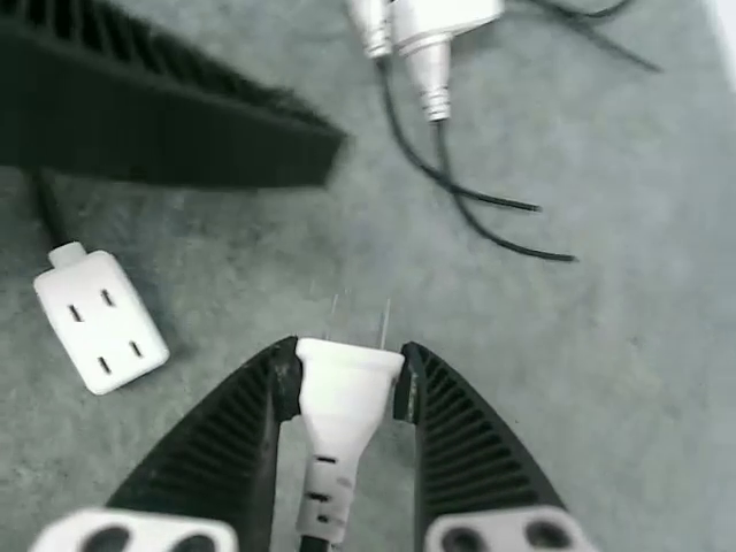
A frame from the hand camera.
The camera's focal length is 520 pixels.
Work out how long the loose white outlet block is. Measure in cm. 5.7
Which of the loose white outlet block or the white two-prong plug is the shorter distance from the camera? white two-prong plug
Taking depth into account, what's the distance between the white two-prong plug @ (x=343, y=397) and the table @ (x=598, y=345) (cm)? 24.0
